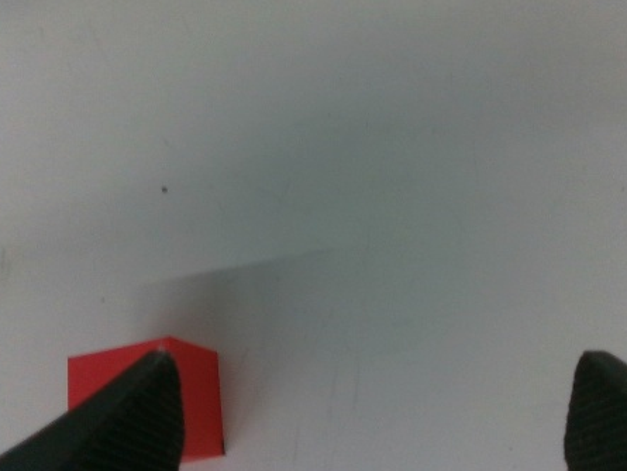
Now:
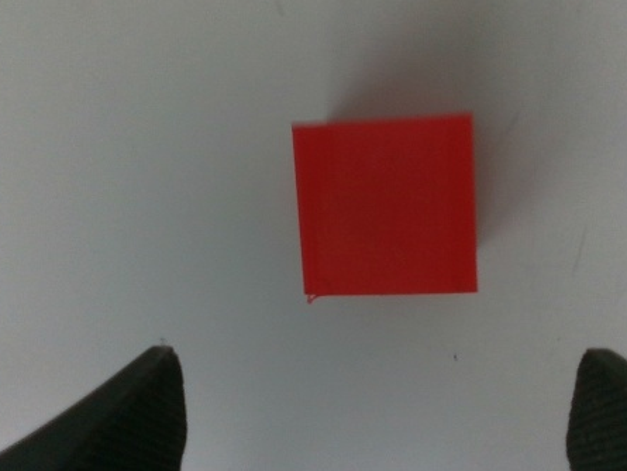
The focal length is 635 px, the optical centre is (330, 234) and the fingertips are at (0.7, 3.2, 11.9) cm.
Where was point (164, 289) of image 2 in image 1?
out of view
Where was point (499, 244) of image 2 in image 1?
[242, 445]
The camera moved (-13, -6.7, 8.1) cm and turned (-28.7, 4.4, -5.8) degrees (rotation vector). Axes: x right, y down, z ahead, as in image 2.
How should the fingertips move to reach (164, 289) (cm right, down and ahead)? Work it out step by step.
Same point in image 1: out of view, so can't triangulate
Estimated depth ≈ 24.3 cm
Right of the camera = (x − centre x) × depth ÷ focal length = (164 − 330) × 24.3 ÷ 635 = -6.4 cm
Down from the camera = (y − centre y) × depth ÷ focal length = (289 − 234) × 24.3 ÷ 635 = 2.1 cm
Offset = (right, down, depth) − fingertips = (-6.4, 2.1, 24.3) − (0.7, 3.2, 11.9) = (-7.1, -1.1, 12.4) cm
Is that point where the fingertips would close? no
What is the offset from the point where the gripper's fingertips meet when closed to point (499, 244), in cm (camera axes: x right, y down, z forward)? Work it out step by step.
Same point in image 1: (242, 445)
Lens distortion: small
Corrected for the turn = (242, 445) rotated by (28.7, -4.4, 5.8) degrees = (190, 107)
Shift in x = 190 − 499 = -309 px
Pixels from centre = 190 − 330 = -140 px
Depth = (focal length × move right − pixels from centre × move ahead) ÷ shift = (635 × (-13) − (-140) × 8.1) ÷ (-309) = (-8255 − (-1134)) ÷ (-309) = -7121 ÷ (-309) = 23.0 cm
Right of the camera = (x − centre x) × depth ÷ focal length = (499 − 330) × 23.0 ÷ 635 = 6.1 cm
Down from the camera = (y − centre y) × depth ÷ focal length = (244 − 234) × 23.0 ÷ 635 = 0.4 cm
Offset = (right, down, depth) − fingertips = (6.1, 0.4, 23.0) − (0.7, 3.2, 11.9) = (5.4, -2.8, 11.1) cm
Is that point where the fingertips would close? no
